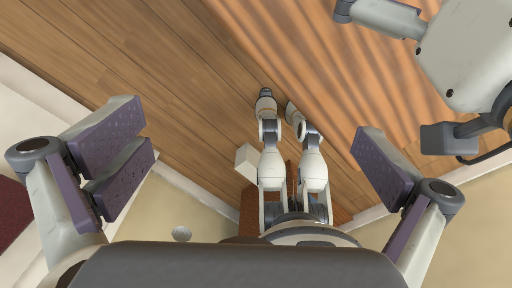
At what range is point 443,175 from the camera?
1589 mm

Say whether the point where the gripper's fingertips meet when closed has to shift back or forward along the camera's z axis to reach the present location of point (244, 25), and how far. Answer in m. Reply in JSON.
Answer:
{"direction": "forward", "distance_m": 0.182}

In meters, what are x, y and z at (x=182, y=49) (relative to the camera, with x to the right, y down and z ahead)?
(-0.359, -0.461, 1.095)

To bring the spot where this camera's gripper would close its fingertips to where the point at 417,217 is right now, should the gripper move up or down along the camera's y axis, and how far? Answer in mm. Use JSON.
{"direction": "down", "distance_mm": 30}

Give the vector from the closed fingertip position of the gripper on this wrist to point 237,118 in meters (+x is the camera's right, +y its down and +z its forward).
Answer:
(-0.107, -0.145, 1.192)

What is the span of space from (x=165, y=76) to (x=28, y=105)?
0.611 m

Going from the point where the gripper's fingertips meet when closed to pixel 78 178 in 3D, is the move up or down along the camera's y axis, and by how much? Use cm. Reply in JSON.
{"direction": "down", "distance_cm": 1.9}

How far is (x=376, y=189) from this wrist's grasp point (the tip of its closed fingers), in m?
0.071

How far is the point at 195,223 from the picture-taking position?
4.870 feet

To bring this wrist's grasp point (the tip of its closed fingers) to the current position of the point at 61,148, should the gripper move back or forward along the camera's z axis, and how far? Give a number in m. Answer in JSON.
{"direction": "back", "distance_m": 0.054}

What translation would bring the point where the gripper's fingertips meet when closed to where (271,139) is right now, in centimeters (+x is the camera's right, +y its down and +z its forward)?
(6.1, -1.2, 71.8)

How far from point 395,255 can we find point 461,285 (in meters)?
1.752

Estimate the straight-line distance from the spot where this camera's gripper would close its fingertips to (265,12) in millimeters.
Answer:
245

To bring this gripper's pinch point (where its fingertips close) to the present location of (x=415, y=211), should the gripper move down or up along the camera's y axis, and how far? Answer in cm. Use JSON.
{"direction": "down", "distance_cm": 2.8}

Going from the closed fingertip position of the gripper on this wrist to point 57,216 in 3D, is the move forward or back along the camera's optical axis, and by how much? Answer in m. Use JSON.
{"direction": "back", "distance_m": 0.079}

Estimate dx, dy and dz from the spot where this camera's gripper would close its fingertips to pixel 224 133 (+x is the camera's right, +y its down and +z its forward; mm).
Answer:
(-193, -60, 1257)

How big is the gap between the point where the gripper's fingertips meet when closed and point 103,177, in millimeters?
76

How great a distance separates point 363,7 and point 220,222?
66.44 inches

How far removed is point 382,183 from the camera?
10.3cm

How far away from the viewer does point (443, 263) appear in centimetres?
132.9
